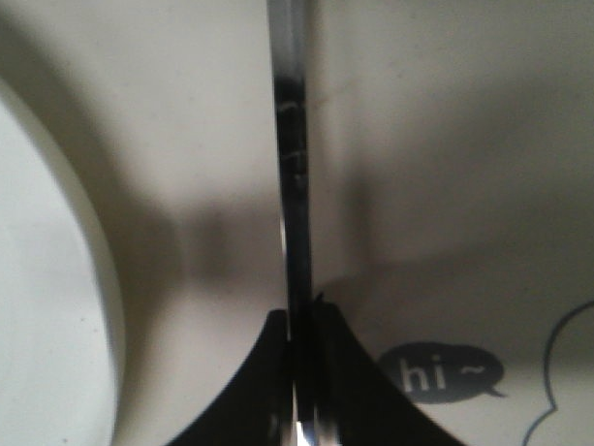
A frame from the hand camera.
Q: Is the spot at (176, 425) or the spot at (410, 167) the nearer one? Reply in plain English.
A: It's the spot at (410, 167).
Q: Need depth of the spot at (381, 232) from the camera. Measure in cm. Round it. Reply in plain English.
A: The camera is 12 centimeters from the spot at (381, 232).
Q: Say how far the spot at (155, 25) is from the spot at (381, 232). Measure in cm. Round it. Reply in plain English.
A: About 7 centimeters, straight-line.
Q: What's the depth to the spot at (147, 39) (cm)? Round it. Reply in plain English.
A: I'd estimate 11 centimeters.
